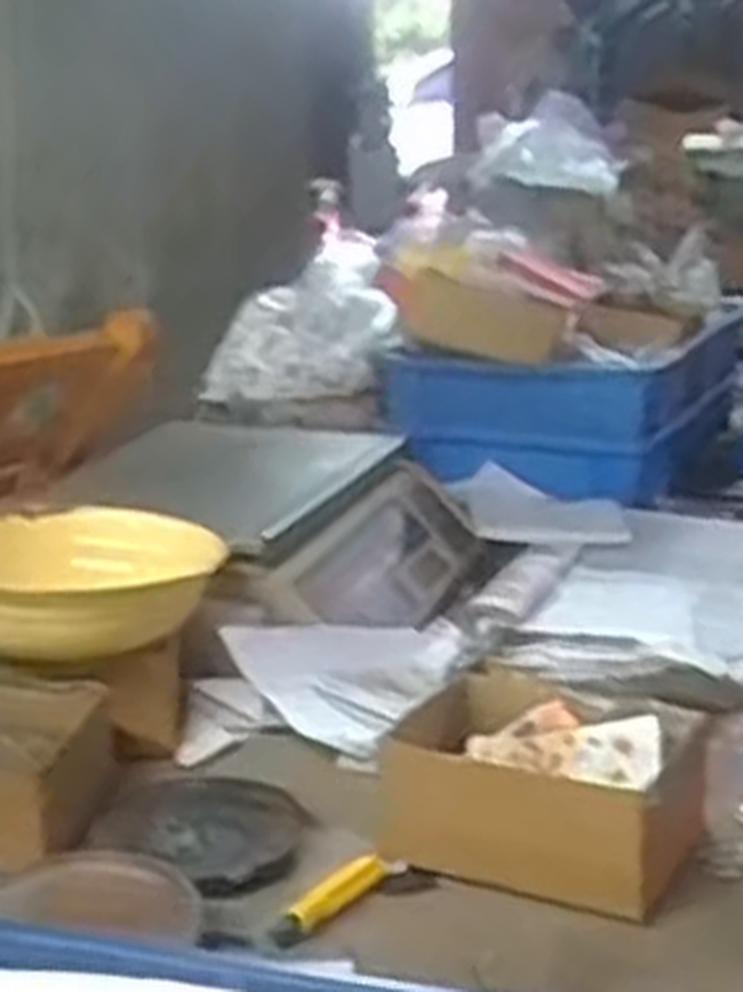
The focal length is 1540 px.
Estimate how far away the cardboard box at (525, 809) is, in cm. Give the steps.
Edge pixels: (379, 752), (704, 826)
Real size ≈ 18.1 cm
Size in the image = sqrt((704 - 379)^2 + (826 - 752)^2) = 333 px
Depth = focal length * real size / size in the image = 1540 * 18.1 / 333 = 83.7 cm
